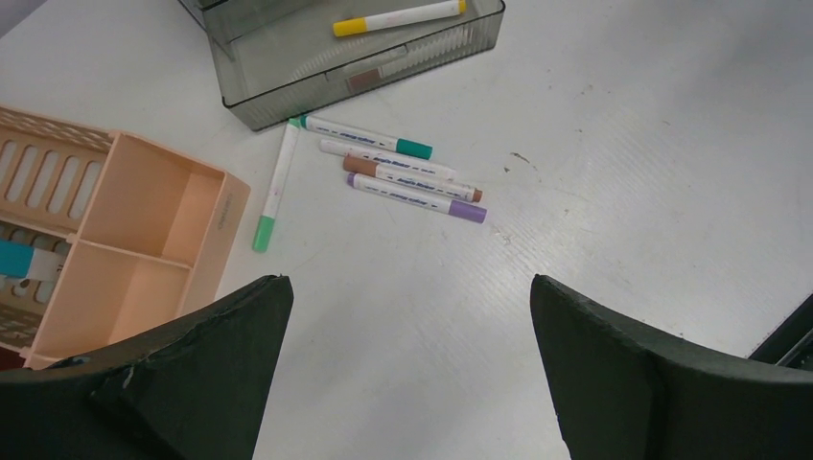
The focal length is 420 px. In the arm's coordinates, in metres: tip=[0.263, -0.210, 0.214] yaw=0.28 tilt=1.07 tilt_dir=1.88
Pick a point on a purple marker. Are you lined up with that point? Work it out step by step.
Purple marker: pixel (438, 203)
Where the gripper would land if lowered straight down: (424, 303)
Error right in the image ~ 0.012 m
Error up in the image ~ 0.083 m
Image right, in the arm's axes = (cos(yaw), sin(yaw)) = (cos(0.28), sin(0.28)) = (0.961, 0.276)
Image up, in the arm's axes = (-sin(yaw), cos(yaw)) = (-0.276, 0.961)
Move = error right * image right + error up * image up = 0.012 * (0.961, 0.276) + 0.083 * (-0.276, 0.961) = (-0.011, 0.083) m
New position = tip + move = (0.263, -0.210) + (-0.011, 0.083) = (0.252, -0.127) m
Distance to move = sqrt((-0.011)**2 + 0.083**2) = 0.084 m
Lined up (within 0.02 m)? 0.084 >= 0.02, so no
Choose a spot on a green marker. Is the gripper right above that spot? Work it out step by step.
Green marker: pixel (291, 128)
Where the gripper would land if lowered straight down: (424, 303)
Error right in the image ~ -0.120 m
Error up in the image ~ 0.155 m
Image right, in the arm's axes = (cos(yaw), sin(yaw)) = (cos(0.28), sin(0.28)) = (0.961, 0.276)
Image up, in the arm's axes = (-sin(yaw), cos(yaw)) = (-0.276, 0.961)
Move = error right * image right + error up * image up = -0.120 * (0.961, 0.276) + 0.155 * (-0.276, 0.961) = (-0.158, 0.116) m
New position = tip + move = (0.263, -0.210) + (-0.158, 0.116) = (0.105, -0.094) m
Distance to move = sqrt((-0.158)**2 + 0.116**2) = 0.196 m
Lined up (within 0.02 m)? 0.196 >= 0.02, so no
